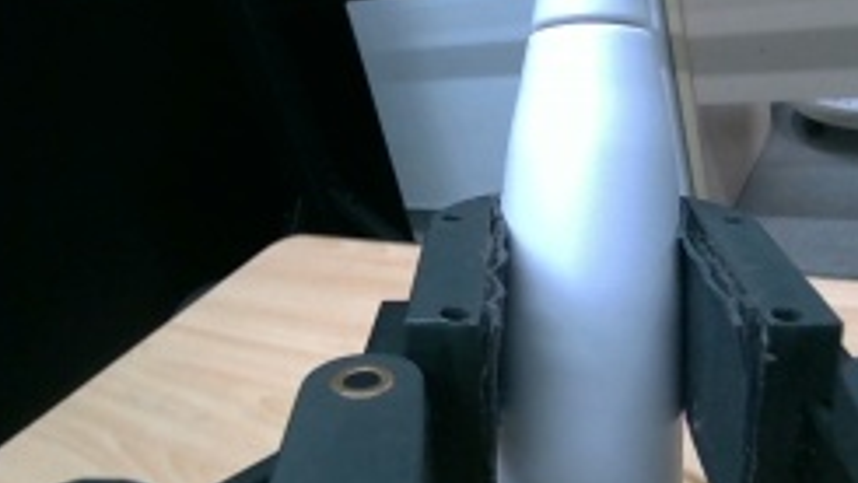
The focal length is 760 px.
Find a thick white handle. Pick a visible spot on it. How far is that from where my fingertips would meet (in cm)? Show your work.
Where the fingertips would meet: pixel (580, 257), depth ≈ 11.2 cm
Thick white handle: pixel (586, 320), depth ≈ 9.2 cm
Ahead = object depth − fingertip depth = 9.2 − 11.2 = -2.0 cm
Right of the fingertips ≈ -0.1 cm
Down from the fingertips ≈ 0.6 cm
Total distance = √(ahead² + right² + down²) = √((-2.0)² + (-0.1)² + 0.6²) = 2.1 cm
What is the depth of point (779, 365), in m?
0.073
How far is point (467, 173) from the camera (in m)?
1.769
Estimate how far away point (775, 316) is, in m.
0.075
